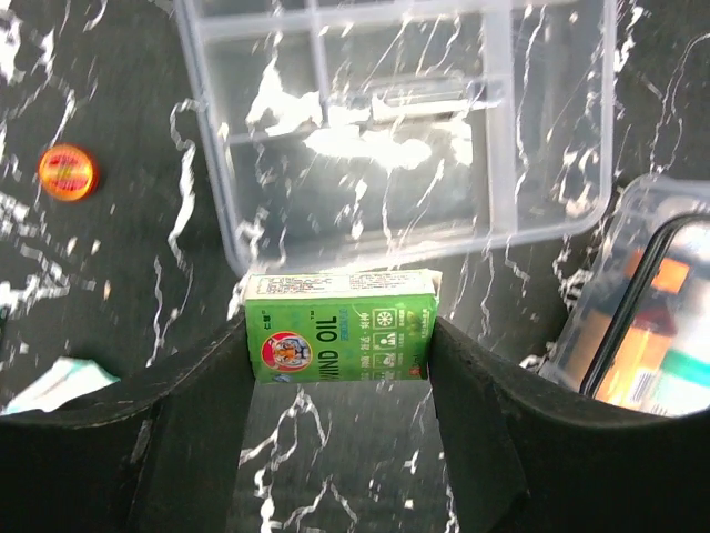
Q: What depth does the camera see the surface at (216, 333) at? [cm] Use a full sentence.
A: The camera is separated from the surface at (216, 333) by 12.3 cm.
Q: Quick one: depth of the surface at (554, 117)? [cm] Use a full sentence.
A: The surface at (554, 117) sits 24.2 cm from the camera.
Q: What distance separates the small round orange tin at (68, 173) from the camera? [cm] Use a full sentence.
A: The camera is separated from the small round orange tin at (68, 173) by 20.7 cm.
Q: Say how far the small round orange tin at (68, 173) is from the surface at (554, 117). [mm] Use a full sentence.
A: The vector from the small round orange tin at (68, 173) to the surface at (554, 117) has a length of 256 mm.
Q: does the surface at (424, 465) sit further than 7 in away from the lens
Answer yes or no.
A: Yes.
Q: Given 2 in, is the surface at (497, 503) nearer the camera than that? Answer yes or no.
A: No.
